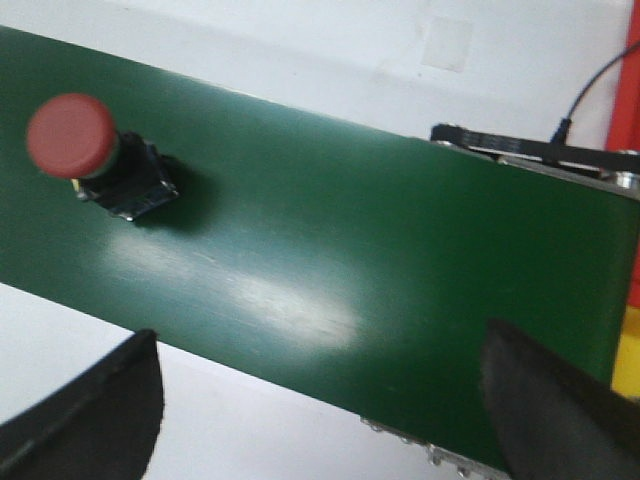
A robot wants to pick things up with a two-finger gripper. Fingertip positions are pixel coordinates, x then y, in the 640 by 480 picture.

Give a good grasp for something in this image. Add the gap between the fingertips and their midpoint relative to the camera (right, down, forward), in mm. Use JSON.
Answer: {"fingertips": [[64, 212], [146, 110]], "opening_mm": 57, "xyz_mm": [-93, -30, 218]}

